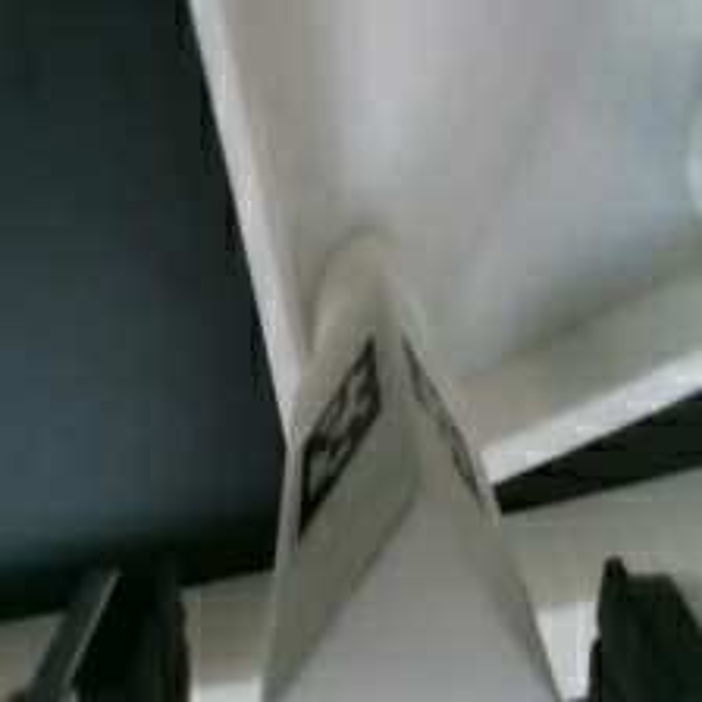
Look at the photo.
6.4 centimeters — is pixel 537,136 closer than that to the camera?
No.
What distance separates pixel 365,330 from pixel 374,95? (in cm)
5.0 centimeters.
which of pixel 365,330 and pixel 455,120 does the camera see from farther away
Pixel 455,120.
